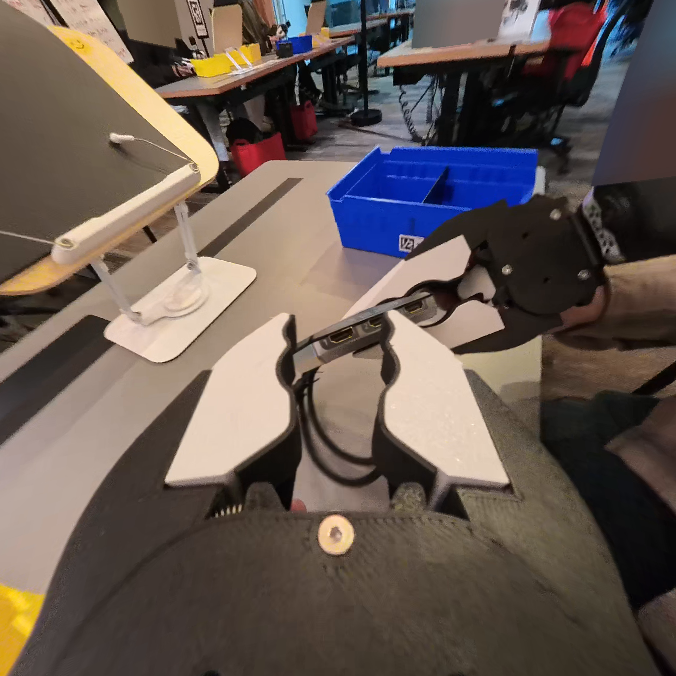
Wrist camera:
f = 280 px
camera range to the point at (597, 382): 103 cm
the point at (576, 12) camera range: 153 cm
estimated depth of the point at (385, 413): 8 cm
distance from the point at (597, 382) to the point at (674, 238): 125 cm
